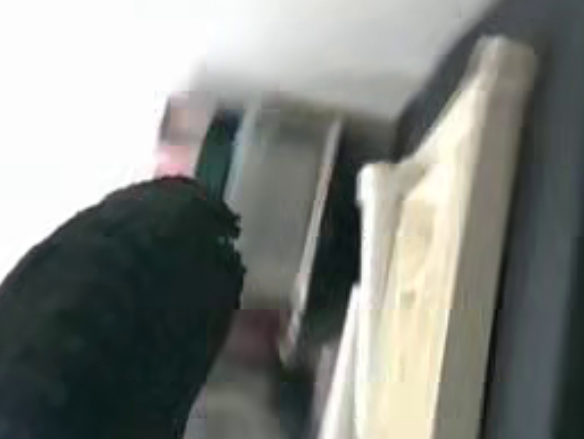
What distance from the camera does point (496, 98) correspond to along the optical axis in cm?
68.1

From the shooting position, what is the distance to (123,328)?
3.02 inches

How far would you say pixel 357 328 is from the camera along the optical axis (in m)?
0.936

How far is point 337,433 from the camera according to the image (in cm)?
90.8

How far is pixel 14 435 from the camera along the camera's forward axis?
0.216ft

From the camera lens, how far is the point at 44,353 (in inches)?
2.76

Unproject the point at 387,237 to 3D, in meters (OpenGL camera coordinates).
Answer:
(0.095, -0.018, -0.937)

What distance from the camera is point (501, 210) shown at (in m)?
0.665

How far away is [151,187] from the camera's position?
9.7 centimetres

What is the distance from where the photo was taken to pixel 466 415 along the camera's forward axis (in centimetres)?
62.6
